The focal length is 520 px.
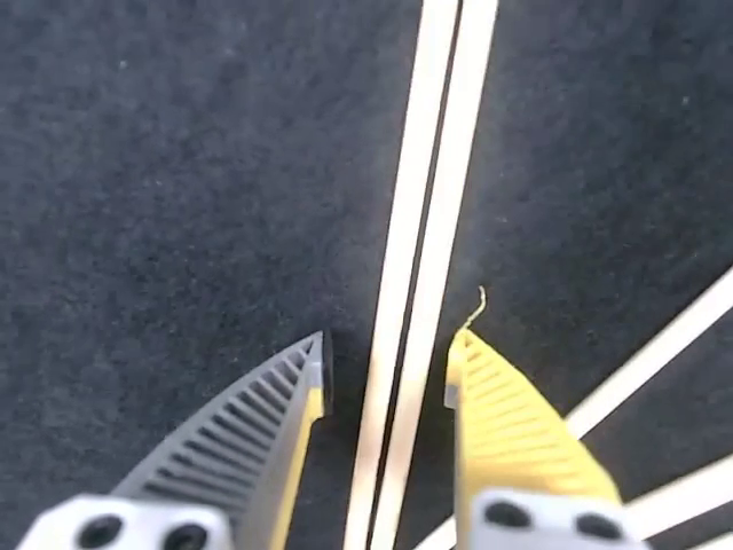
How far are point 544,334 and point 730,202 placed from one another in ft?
0.158

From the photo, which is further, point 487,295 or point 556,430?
point 487,295

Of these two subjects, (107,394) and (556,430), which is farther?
(107,394)

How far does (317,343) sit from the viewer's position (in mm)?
119

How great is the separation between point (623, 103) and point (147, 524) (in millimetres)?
111

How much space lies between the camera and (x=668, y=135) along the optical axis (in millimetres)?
107

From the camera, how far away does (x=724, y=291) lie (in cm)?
11.9

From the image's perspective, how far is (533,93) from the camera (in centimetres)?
10.4

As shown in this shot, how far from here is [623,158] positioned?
0.109 metres

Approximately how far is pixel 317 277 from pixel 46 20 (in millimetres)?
77

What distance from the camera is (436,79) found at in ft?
0.345

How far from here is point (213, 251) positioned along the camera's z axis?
0.124 meters

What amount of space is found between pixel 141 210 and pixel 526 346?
0.319 feet

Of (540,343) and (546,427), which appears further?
(540,343)

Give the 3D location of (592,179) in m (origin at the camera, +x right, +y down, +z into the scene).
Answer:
(0.050, -0.019, 0.111)

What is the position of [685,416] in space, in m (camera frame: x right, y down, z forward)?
(0.083, 0.037, 0.131)

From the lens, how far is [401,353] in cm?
13.3

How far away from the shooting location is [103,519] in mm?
73

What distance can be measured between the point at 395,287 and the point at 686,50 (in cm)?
7.5

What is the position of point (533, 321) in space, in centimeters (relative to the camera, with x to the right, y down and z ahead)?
(4.3, 1.3, 12.6)

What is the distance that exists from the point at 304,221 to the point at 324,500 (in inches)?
3.46
